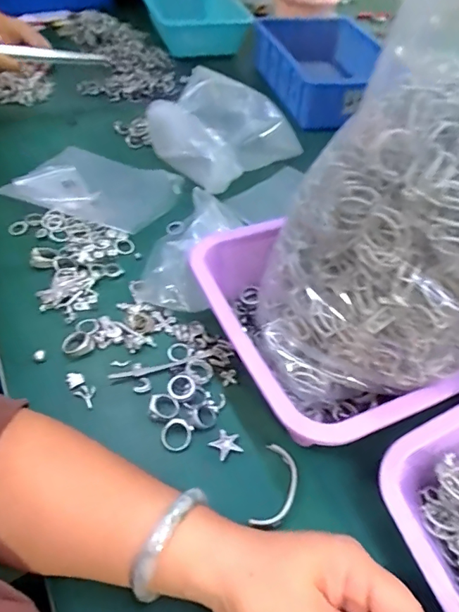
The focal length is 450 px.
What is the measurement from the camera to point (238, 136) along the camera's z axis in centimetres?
60.4

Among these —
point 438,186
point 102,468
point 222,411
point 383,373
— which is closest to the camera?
point 438,186

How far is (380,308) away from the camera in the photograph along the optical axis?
0.908ft

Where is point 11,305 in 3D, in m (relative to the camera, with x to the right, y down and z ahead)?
(-0.220, 0.000, 0.456)

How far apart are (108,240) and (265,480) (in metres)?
0.31

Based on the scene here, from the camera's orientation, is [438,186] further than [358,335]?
No

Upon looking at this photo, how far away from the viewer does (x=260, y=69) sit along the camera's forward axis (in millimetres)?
883

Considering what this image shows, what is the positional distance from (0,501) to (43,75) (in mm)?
677

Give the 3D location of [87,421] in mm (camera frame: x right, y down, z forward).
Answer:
(-119, 97, 377)

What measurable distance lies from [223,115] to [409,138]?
0.44 m

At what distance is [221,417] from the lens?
1.258ft

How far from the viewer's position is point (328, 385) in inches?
13.65

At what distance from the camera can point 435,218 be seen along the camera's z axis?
229mm

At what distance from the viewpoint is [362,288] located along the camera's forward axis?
0.909 feet

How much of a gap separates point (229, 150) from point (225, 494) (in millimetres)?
399

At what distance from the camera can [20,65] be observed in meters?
0.65

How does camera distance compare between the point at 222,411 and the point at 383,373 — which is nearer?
the point at 383,373

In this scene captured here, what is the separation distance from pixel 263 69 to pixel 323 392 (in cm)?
73.9

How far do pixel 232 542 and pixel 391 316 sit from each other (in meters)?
0.16

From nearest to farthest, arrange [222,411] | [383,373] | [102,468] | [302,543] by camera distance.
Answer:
[302,543], [102,468], [383,373], [222,411]

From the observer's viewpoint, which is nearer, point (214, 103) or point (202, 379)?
point (202, 379)

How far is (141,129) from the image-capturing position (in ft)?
2.21

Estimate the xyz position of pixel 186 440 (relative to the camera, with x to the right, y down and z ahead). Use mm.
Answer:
(-35, 109, 365)
